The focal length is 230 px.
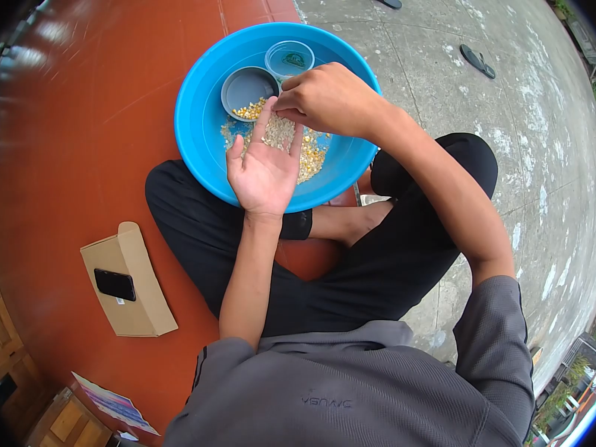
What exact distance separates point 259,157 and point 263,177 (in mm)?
32

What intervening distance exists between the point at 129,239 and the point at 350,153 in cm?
55.6

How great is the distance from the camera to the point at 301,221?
0.459 m

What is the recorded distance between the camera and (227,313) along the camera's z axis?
1.197 ft

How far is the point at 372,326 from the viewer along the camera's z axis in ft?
1.262

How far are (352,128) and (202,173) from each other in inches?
10.54

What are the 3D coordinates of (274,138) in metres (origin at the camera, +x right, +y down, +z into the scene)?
(-0.035, -0.125, 0.320)

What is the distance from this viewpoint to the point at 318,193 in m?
0.392

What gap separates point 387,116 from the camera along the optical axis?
0.225 m

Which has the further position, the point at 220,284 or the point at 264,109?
the point at 220,284

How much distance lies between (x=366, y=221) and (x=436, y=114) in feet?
2.244

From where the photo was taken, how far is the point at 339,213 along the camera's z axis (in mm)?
482

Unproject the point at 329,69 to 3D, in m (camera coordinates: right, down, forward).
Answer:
(0.035, -0.173, 0.213)

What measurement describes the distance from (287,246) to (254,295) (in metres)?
0.204

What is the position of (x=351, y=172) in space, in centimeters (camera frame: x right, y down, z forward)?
(9.3, -8.9, 38.7)

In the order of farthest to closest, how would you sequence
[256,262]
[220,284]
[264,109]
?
1. [220,284]
2. [256,262]
3. [264,109]

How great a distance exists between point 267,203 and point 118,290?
1.662ft

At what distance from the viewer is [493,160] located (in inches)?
10.09

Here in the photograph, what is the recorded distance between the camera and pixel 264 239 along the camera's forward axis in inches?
13.80

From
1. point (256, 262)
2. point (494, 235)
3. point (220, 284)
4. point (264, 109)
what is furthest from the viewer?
point (220, 284)

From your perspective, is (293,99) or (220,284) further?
(220,284)

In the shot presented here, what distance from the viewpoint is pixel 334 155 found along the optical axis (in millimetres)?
474

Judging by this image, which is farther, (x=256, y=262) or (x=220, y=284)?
(x=220, y=284)
